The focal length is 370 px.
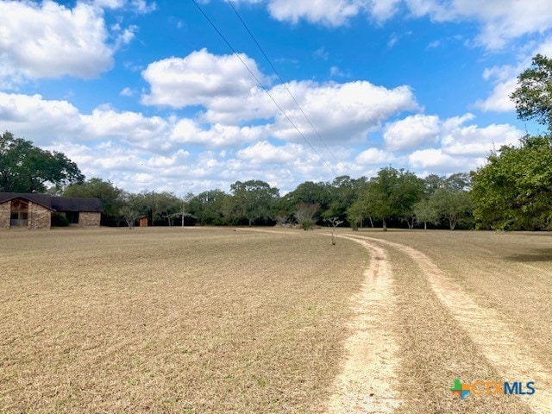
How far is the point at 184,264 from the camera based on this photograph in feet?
52.2

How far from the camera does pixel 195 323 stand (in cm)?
708

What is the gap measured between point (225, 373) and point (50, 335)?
11.3 feet

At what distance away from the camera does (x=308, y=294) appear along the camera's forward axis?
32.5ft

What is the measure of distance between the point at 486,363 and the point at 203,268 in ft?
36.5

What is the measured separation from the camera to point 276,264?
16281 mm

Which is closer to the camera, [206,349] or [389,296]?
[206,349]

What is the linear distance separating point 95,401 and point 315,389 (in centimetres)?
246

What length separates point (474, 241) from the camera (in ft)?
106

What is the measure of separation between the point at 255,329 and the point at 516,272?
1216 cm

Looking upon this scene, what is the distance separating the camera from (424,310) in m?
8.34

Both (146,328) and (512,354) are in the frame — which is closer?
(512,354)

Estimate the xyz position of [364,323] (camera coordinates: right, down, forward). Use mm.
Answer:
(1736, 2294, 7277)

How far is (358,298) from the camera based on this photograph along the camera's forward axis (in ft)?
31.3

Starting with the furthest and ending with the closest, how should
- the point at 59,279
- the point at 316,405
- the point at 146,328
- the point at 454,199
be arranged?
the point at 454,199, the point at 59,279, the point at 146,328, the point at 316,405

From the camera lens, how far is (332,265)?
16.3m

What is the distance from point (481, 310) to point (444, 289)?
2619mm

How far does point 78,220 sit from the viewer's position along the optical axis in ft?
211

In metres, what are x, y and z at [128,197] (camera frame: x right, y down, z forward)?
(-31.02, -2.09, 78.19)

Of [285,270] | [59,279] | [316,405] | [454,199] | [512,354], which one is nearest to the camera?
[316,405]

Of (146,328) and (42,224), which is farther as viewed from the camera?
(42,224)

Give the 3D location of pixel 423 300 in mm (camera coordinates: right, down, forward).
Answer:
(3707, 2359, 9344)

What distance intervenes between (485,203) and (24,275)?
19.5 m
